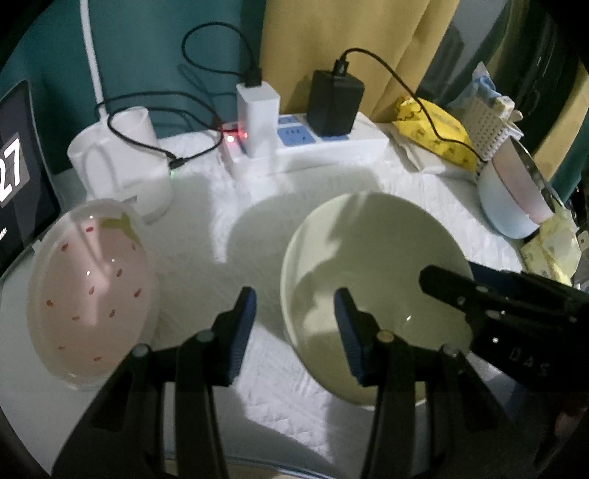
[request] How far away does the power strip at (x=313, y=147) sit from the point where this was shot? Round it.
[reply] Approximately 0.21m
[request] What's the depth to the pale green plate at (x=368, y=265)? Round it.
[reply] Approximately 0.16m
[request] Please determine how far apart the power strip at (x=313, y=147) and the pale green plate at (x=368, y=265) are. Round it.
[reply] Approximately 0.13m
[request] Could you check which is nearer to the camera, pixel (x=281, y=284) or pixel (x=247, y=209)?
[reply] Pixel (x=281, y=284)
[request] Estimate the camera's range to pixel (x=247, y=410). Round it.
[reply] Approximately 0.11m
